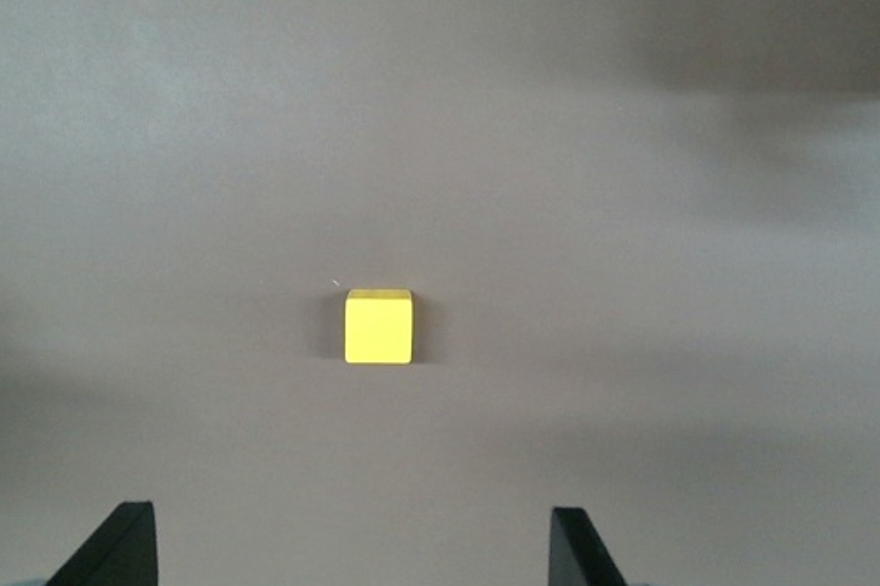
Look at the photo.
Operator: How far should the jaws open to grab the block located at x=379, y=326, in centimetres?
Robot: 4.9 centimetres
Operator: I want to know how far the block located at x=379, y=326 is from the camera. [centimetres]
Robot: 50.4 centimetres
